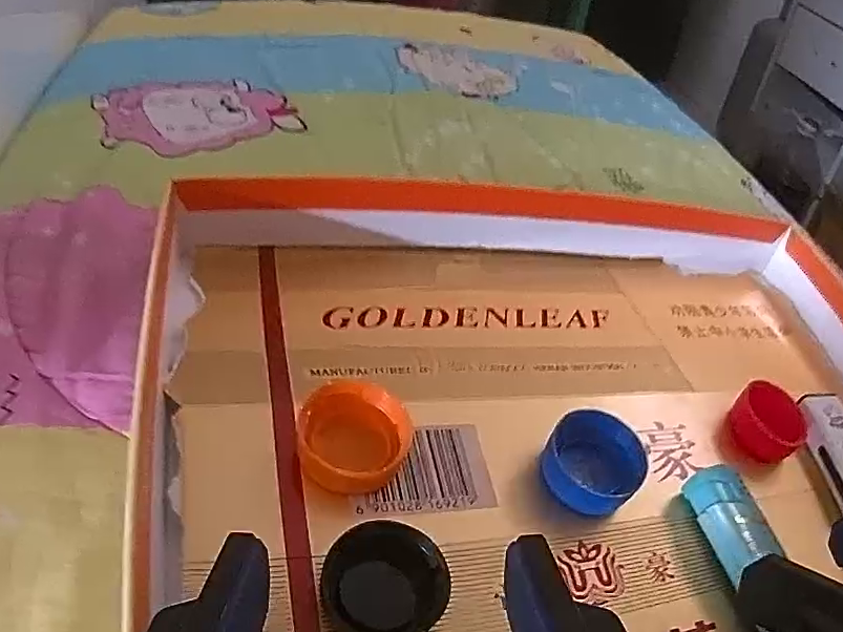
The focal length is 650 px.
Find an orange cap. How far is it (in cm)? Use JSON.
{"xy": [353, 427], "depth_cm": 17.7}
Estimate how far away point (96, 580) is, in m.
0.148
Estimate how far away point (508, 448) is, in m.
0.191
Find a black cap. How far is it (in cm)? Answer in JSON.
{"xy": [382, 570], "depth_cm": 14.9}
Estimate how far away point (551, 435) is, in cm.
18.1
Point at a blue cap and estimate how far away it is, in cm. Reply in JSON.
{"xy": [592, 466], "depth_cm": 18.8}
